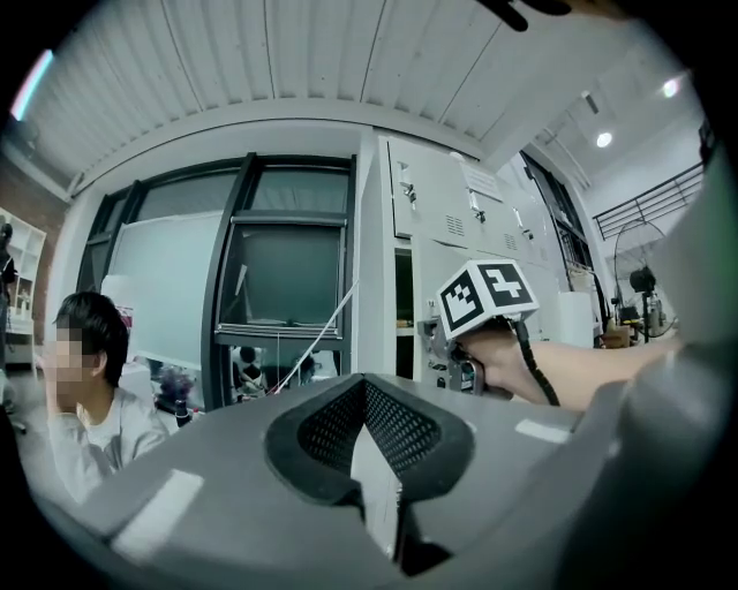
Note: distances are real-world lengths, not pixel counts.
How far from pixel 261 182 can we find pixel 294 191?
35.8cm

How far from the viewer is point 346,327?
41.18 inches

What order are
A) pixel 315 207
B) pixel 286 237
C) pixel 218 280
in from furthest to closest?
pixel 315 207 → pixel 286 237 → pixel 218 280

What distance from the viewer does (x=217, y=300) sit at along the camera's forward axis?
36.50 inches

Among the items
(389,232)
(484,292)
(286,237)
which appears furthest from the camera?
(286,237)

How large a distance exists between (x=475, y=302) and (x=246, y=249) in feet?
4.75

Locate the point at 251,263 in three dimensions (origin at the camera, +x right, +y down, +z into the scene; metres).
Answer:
(-0.849, -0.225, 1.144)

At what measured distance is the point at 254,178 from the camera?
1.22 meters

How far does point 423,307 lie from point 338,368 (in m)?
1.00

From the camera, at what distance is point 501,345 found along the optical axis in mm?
164

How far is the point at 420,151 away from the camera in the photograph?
530 mm

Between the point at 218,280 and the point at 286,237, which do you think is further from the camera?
the point at 286,237

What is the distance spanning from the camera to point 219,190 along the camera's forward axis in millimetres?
1144

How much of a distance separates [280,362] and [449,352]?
1171mm

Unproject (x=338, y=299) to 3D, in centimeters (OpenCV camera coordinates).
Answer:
(-18.9, 3.7, 115.1)

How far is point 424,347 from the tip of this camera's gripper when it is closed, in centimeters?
21.0

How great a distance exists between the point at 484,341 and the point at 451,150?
187.7 centimetres

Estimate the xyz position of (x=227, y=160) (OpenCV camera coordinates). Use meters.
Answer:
(-1.283, -1.232, 1.108)

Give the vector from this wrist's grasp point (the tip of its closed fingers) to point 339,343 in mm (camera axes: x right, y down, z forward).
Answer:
(-173, 256, 923)

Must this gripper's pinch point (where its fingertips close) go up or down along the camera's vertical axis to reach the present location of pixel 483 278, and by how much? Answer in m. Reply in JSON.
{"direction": "up", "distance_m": 0.069}

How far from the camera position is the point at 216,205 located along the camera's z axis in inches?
43.90

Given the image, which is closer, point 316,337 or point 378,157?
point 378,157

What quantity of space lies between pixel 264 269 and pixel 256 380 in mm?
819

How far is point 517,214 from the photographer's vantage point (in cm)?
60.1

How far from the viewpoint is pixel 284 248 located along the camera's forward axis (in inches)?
46.66

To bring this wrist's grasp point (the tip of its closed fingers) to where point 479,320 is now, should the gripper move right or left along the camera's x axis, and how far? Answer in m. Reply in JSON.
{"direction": "right", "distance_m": 0.100}
